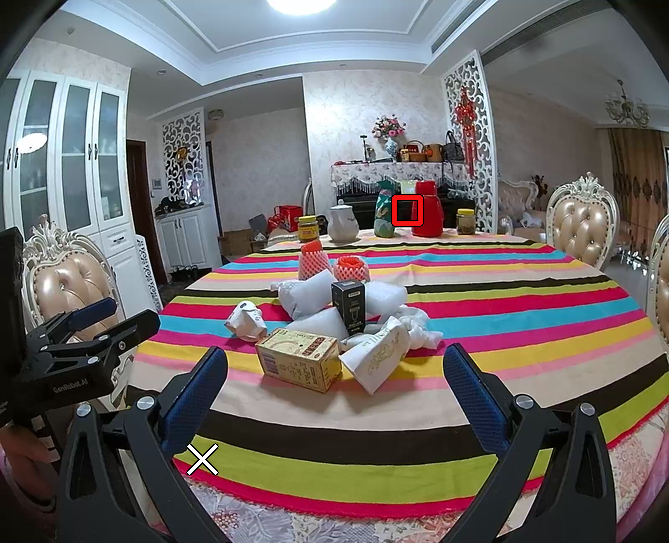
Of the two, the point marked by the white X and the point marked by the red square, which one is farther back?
the point marked by the red square

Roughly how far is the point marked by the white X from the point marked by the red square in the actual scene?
268.5 cm

